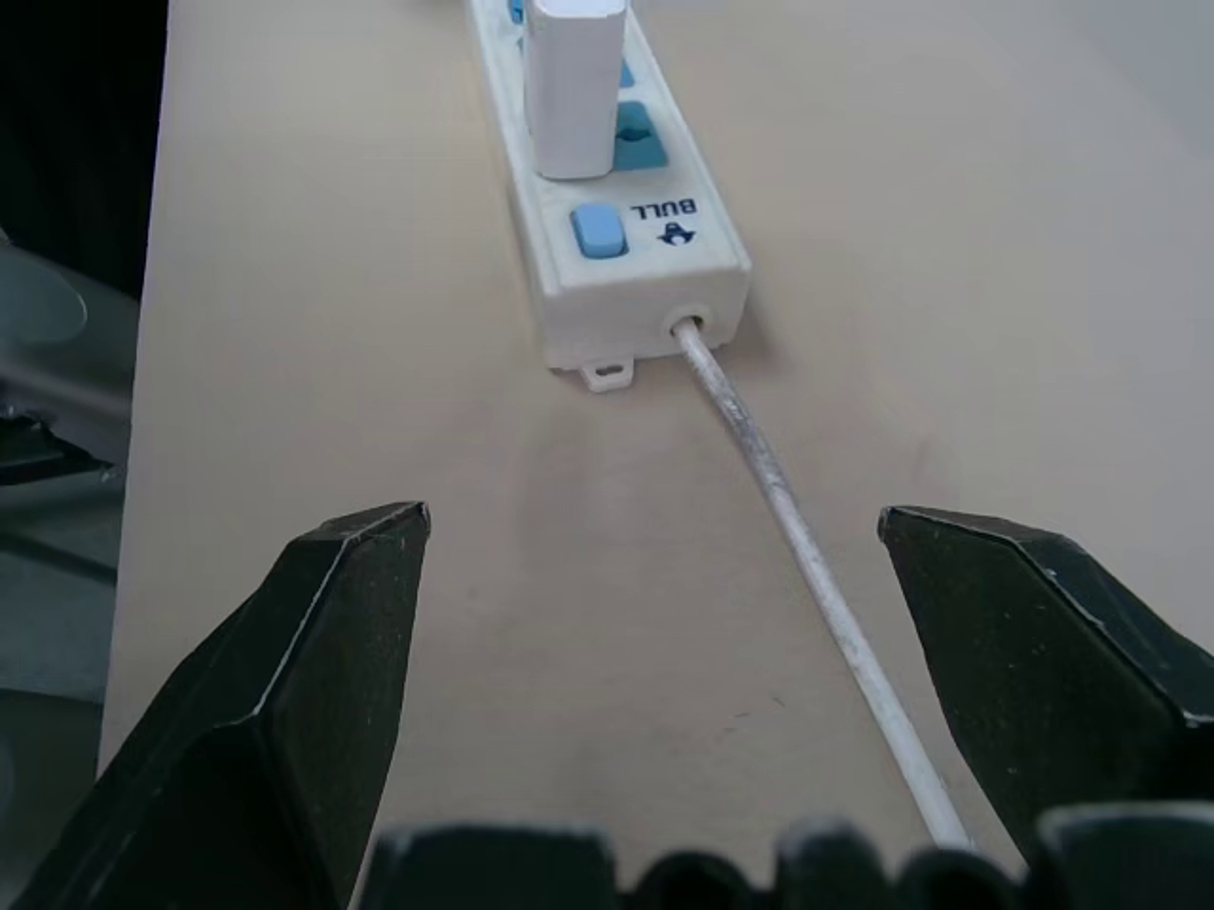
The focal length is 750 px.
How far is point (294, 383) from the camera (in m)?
0.209
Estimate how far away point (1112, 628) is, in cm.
6.4
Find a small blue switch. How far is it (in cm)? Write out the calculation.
Position in the image: (598, 230)
Edges: (576, 234), (622, 225)
Size in the image = √((622 - 576)² + (234 - 225)²) = 47 px
True size ≈ 1.3 cm
Depth = focal length × true size / size in the image = 750 × 1.3 / 47 = 20.7 cm
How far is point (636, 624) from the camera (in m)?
0.177
